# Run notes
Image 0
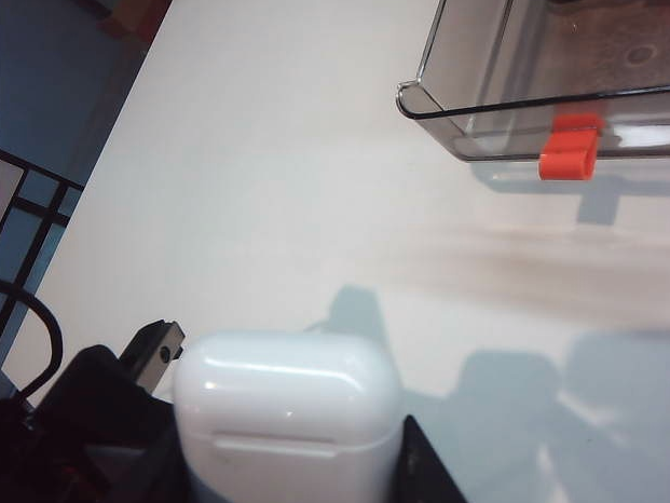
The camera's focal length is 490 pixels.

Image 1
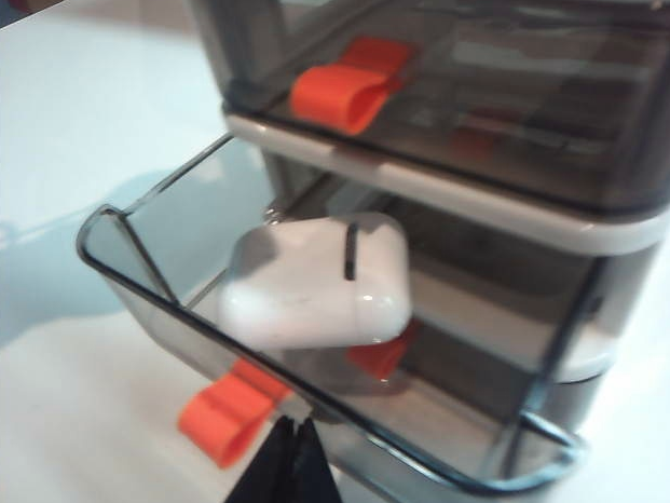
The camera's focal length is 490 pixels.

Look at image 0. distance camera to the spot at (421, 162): 30.4 cm
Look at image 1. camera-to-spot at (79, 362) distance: 23.2 cm
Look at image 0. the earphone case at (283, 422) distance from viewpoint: 8.5 cm
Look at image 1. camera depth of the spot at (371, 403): 19.3 cm
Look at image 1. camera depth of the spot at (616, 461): 16.4 cm
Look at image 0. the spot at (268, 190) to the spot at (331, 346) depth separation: 30.9 cm
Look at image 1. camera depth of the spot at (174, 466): 18.9 cm
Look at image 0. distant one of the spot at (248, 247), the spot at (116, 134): the spot at (116, 134)
